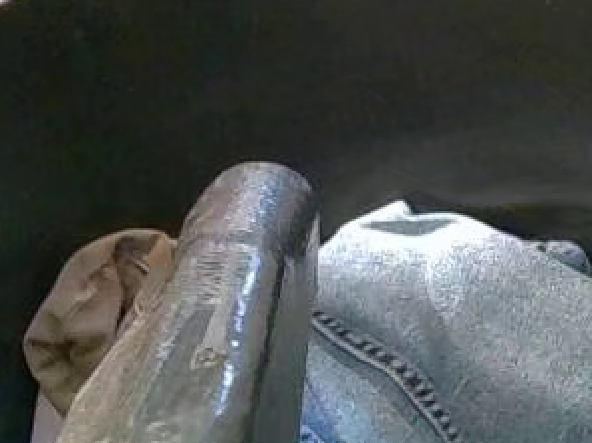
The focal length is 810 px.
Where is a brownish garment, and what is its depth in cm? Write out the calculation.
Position in the image: (112, 279)
Edge pixels: (34, 377), (150, 230)
Size in the image = √((150 - 34)² + (377 - 230)²) = 187 px
Actual size ≈ 7.5 cm
Distance = focal length × actual size / size in the image = 810 × 7.5 / 187 = 32.5 cm
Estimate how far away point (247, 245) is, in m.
0.074
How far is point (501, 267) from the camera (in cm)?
35.4
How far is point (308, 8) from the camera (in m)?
0.361
